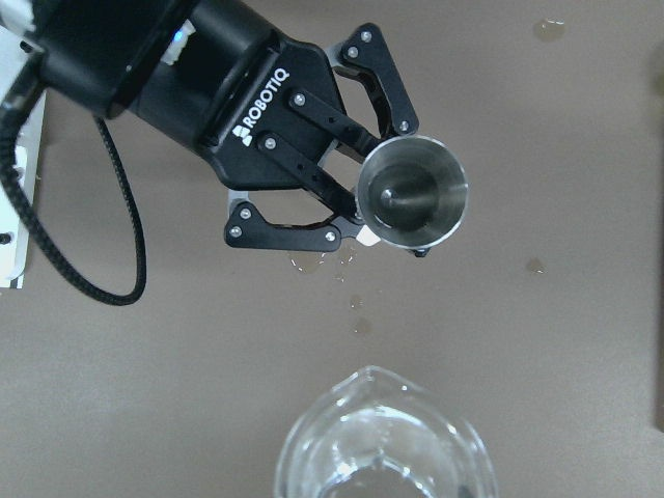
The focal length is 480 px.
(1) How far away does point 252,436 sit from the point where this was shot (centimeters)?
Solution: 42.2 centimeters
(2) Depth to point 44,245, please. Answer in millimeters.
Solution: 185 millimeters
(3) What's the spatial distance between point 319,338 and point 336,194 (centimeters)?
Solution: 21.0 centimeters
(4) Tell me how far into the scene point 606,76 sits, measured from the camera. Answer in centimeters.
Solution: 41.1 centimeters
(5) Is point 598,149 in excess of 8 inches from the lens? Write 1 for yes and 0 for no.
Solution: 1
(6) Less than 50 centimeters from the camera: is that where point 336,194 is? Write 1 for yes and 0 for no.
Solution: 1
